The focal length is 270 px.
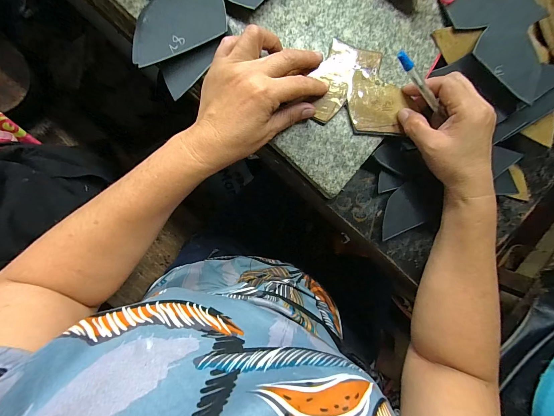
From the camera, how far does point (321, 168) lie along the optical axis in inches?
11.27

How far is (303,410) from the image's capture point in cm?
18.6

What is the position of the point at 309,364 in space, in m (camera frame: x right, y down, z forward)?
(0.028, 0.132, 0.225)

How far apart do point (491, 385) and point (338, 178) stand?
265 mm

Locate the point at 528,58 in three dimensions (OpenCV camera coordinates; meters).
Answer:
(0.268, -0.159, 0.284)

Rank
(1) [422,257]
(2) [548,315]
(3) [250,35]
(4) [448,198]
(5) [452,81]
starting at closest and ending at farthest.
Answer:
(3) [250,35] → (5) [452,81] → (4) [448,198] → (1) [422,257] → (2) [548,315]

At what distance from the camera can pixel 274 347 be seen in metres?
0.233

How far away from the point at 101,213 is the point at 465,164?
343mm

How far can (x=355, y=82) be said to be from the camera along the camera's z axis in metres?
0.284

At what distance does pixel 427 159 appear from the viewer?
0.274 metres

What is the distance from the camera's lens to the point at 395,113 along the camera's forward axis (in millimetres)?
290

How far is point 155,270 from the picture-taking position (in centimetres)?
53.5

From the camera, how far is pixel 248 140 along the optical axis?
0.795ft

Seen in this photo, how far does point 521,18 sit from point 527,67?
0.173 feet

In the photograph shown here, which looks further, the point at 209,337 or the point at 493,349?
the point at 493,349

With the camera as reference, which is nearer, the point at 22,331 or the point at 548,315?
the point at 22,331

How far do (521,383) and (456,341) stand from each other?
0.372m

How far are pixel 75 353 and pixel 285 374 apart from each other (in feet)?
0.471

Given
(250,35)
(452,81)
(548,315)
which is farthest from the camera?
(548,315)

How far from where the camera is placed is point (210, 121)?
23.8cm

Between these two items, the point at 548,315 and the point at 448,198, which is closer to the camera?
the point at 448,198

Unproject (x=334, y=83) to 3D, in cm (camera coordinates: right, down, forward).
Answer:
(6.1, -13.1, 28.0)

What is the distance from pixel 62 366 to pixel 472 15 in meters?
0.475
